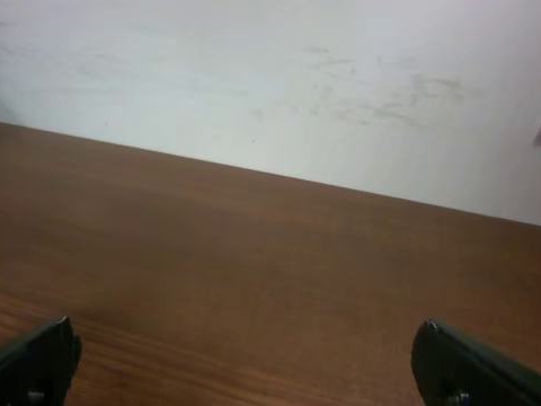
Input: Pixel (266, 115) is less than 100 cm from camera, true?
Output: Yes.
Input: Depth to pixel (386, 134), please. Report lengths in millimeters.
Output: ~582 mm.
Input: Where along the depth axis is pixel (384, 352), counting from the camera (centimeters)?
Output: ~32.7 cm.
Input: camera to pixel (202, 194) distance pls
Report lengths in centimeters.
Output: ~52.8 cm.
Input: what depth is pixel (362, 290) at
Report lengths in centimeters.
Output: ~39.7 cm.
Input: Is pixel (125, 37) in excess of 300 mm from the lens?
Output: Yes.
